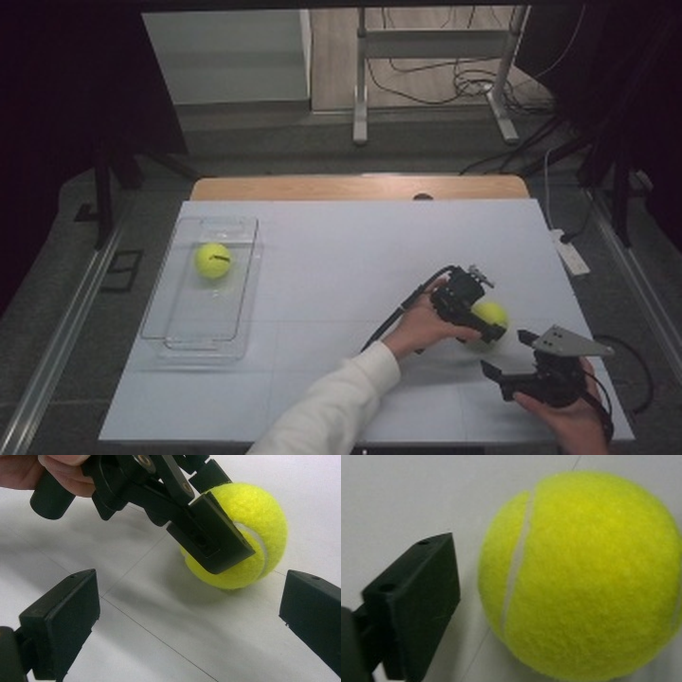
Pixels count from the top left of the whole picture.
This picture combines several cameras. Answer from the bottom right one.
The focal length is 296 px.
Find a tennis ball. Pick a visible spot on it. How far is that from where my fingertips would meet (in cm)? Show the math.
Where the fingertips would meet: pixel (563, 564), depth ≈ 10.8 cm
Tennis ball: pixel (586, 573), depth ≈ 6.8 cm
Ahead = object depth − fingertip depth = 6.8 − 10.8 = -4.0 cm
Right of the fingertips ≈ 0.4 cm
Down from the fingertips ≈ 0.4 cm
Straight-line distance = √(ahead² + right² + down²) = √((-4.0)² + 0.4² + 0.4²) = 4.0 cm
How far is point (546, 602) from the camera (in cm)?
7.1
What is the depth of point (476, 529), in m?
0.13
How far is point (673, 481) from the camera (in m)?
0.18
